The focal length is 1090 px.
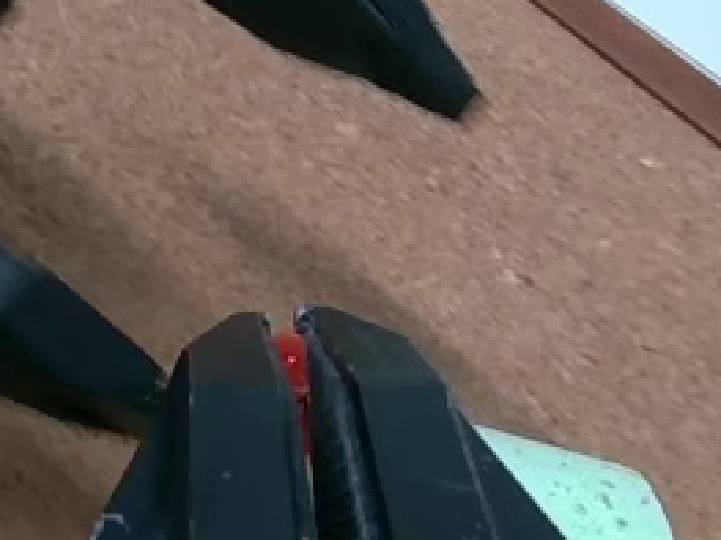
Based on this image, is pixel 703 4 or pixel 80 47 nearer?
pixel 80 47

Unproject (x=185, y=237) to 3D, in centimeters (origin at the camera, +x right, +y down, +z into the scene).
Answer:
(-3.8, -0.7, 23.1)

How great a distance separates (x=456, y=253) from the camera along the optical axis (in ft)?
0.803

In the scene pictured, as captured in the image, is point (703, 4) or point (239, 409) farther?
point (703, 4)

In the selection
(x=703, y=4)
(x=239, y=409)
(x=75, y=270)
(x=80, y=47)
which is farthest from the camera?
(x=703, y=4)

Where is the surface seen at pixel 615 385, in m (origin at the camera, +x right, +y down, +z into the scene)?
(0.050, 0.023, 0.230)

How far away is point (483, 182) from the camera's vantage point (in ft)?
0.859

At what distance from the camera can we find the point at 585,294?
0.245 m

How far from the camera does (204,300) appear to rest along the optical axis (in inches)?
8.67

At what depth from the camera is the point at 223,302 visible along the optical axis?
22.1 cm

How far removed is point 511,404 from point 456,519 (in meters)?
0.154

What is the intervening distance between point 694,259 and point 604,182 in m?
0.028

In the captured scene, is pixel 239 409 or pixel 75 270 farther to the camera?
pixel 75 270

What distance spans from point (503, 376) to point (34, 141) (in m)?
0.116

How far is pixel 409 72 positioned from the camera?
0.166 meters

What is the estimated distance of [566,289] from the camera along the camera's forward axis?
245mm

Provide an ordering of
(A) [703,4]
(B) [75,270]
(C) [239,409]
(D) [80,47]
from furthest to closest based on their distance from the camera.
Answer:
(A) [703,4], (D) [80,47], (B) [75,270], (C) [239,409]

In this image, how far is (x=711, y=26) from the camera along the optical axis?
0.332 metres

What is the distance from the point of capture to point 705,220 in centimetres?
26.9

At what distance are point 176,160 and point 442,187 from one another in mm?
62

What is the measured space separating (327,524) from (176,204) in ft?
0.554

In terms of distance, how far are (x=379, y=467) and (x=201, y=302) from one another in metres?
0.152

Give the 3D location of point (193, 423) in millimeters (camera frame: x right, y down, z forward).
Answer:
(-11, 10, 73)
